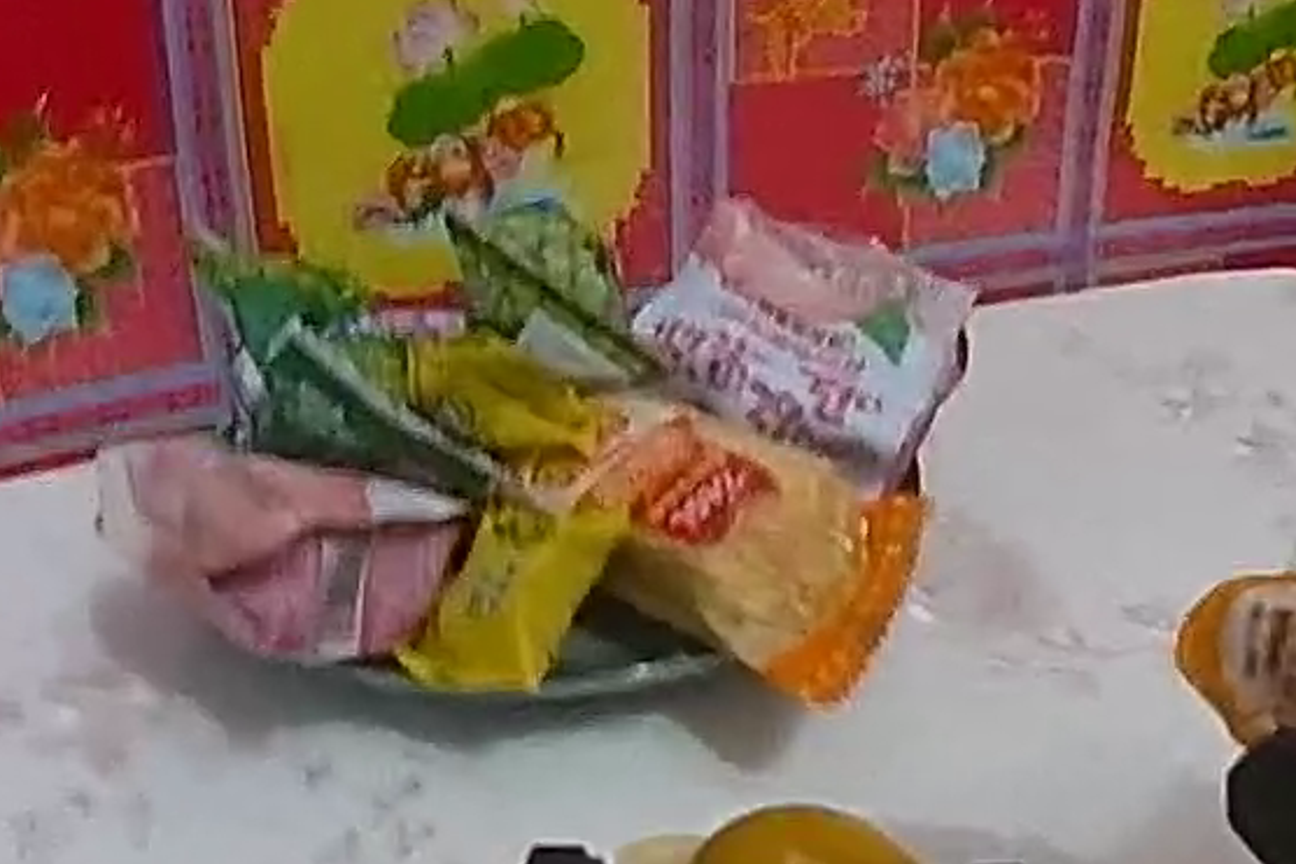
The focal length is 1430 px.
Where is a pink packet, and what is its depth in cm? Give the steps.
Position in the image: (311, 564)
Opposite edges: (251, 650), (295, 464)
Apparent size = sqrt((295 - 251)^2 + (650 - 464)^2) = 191 px
Physical size: about 3.5 cm
Distance = focal length * physical size / apparent size = 1430 * 3.5 / 191 = 26.2 cm
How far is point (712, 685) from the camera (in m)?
0.297
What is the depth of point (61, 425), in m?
0.389
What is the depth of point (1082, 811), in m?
0.264
